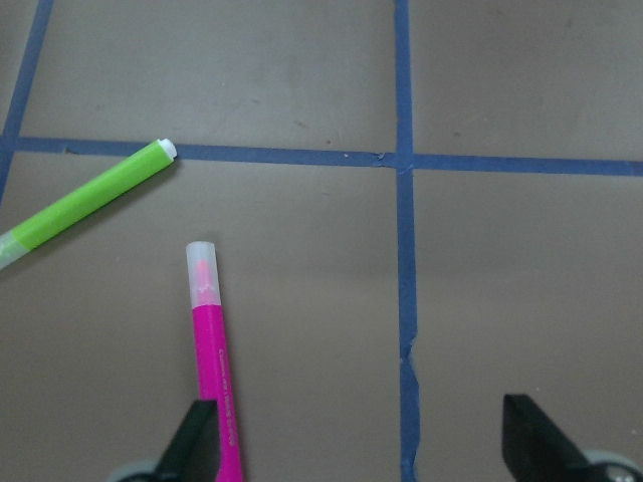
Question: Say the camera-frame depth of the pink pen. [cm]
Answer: 23.4 cm.

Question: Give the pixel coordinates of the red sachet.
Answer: Red sachet not visible.

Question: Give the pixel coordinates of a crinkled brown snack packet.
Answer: Crinkled brown snack packet not visible.

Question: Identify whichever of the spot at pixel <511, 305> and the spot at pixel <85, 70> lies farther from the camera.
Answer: The spot at pixel <85, 70>.

